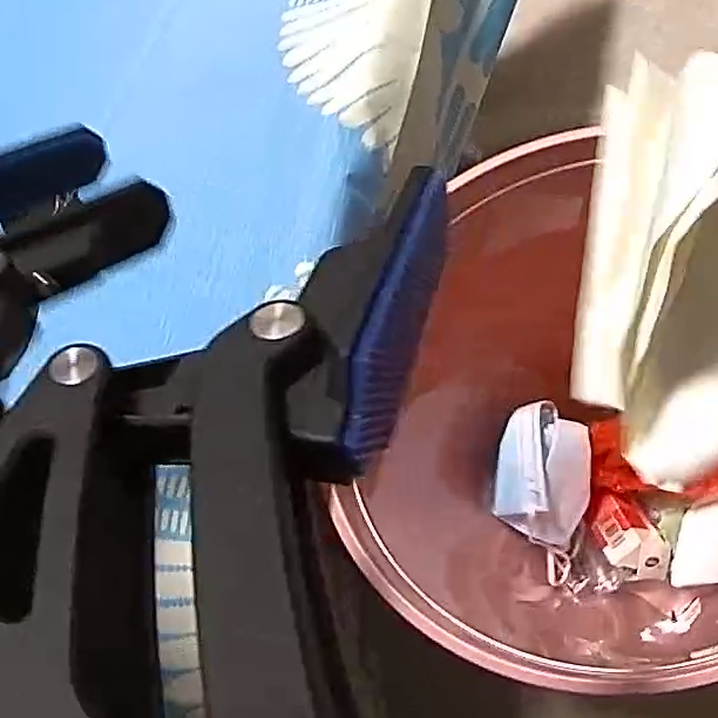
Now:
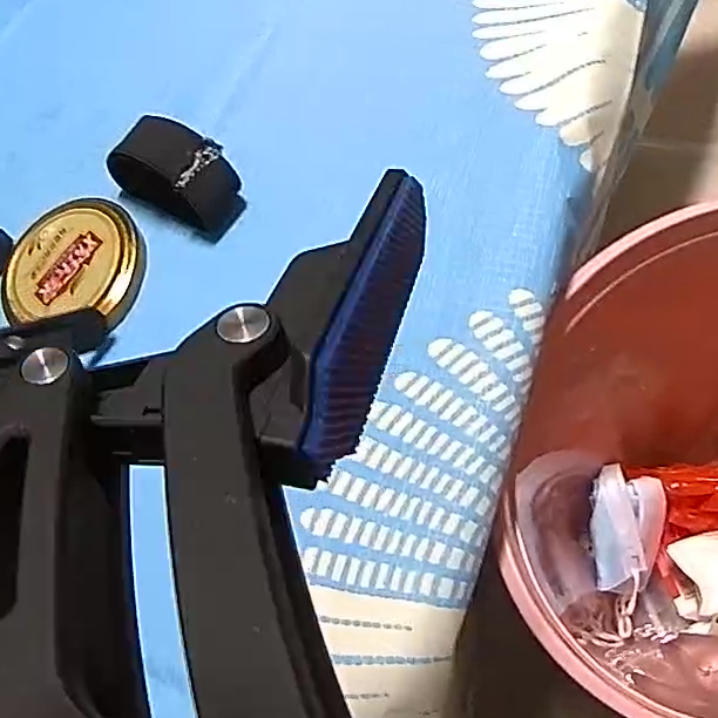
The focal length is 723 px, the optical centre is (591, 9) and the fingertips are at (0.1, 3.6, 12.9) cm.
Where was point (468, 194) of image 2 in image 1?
[263, 190]
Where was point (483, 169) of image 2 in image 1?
[280, 165]
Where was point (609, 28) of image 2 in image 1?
[392, 14]
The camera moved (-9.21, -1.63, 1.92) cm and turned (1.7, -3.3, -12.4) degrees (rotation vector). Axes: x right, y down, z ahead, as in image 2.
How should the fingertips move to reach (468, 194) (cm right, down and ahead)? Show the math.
Same point in image 1: (263, 190)
Lens distortion: too large to triangulate
Estimated depth ≈ 27.8 cm
Right of the camera ≈ -4.9 cm
Down from the camera ≈ 7.3 cm
From the fingertips = (right, down, depth) − fingertips = (-4.9, 7.3, 27.8) − (0.1, 3.6, 12.9) = (-5.0, 3.7, 14.9) cm
Between the fingers? no
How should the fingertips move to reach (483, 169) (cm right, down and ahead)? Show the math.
Same point in image 1: (280, 165)
Lens distortion: too large to triangulate
Estimated depth ≈ 28.8 cm
Right of the camera ≈ -4.4 cm
Down from the camera ≈ 6.5 cm
From the fingertips = (right, down, depth) − fingertips = (-4.4, 6.5, 28.8) − (0.1, 3.6, 12.9) = (-4.5, 2.9, 15.9) cm
Between the fingers? no
